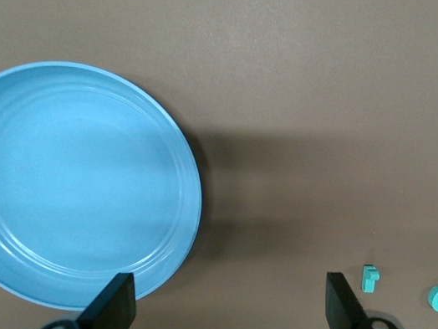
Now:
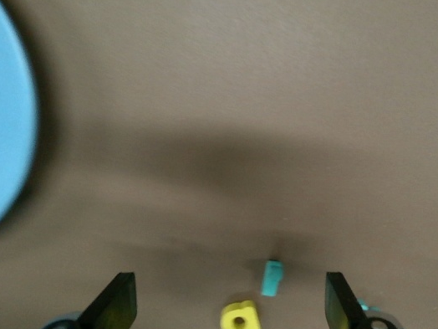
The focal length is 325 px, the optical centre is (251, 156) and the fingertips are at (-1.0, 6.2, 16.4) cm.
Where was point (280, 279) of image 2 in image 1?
[377, 278]
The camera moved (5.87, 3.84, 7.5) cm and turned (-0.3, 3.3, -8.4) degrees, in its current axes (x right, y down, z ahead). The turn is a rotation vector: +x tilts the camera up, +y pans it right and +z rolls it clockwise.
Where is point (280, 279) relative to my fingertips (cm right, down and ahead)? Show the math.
Match in image 1: (377, 278)
Lens distortion: small
Corrected for the turn = (377, 278) rotated by (0.3, -3.3, 8.4) degrees = (337, 289)
Shift in x = 337 - 280 = 57 px
Pixels from centre = 337 - 251 = 86 px
Depth = (focal length * move right - pixels from centre * move ahead) / shift = (325 * 5.87 - 86 * 7.5) / 57 = (1907.75 - 645) / 57 = 1262.75 / 57 = 22.2 cm
Right of the camera = (x - centre x) * depth / focal length = (280 - 251) * 22.2 / 325 = 2.0 cm
Down from the camera = (y - centre y) * depth / focal length = (279 - 156) * 22.2 / 325 = 8.4 cm
From the fingertips = (right, down, depth) - fingertips = (2.0, 8.4, 22.2) - (-1.0, 6.2, 16.4) = (3.0, 2.2, 5.8) cm
Is that point where the fingertips would close? no
